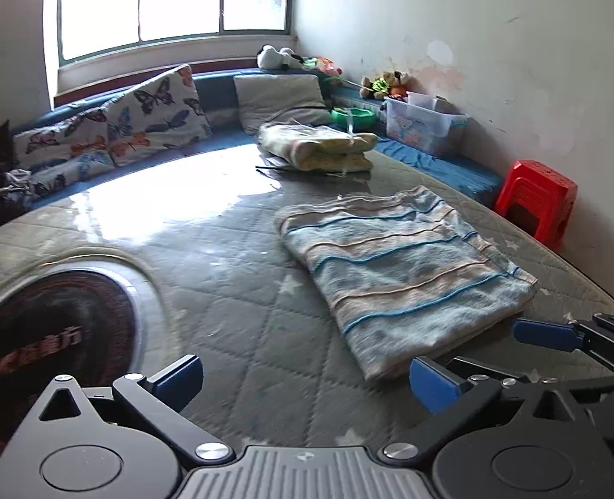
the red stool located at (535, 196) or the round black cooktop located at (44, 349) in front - the round black cooktop
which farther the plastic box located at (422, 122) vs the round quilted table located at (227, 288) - the plastic box
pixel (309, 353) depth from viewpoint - 0.222 m
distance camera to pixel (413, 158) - 1.547 m
